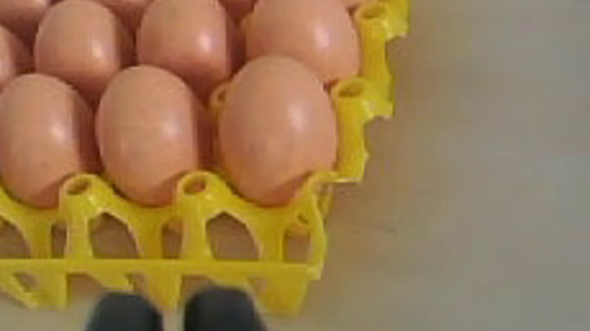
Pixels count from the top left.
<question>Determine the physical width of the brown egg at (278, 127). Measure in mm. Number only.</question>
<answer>43</answer>
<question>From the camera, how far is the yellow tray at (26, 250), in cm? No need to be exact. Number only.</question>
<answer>50</answer>
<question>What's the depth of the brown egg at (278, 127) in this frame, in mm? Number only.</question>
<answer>450</answer>
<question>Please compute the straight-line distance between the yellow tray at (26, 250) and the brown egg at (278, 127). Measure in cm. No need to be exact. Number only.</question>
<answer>12</answer>
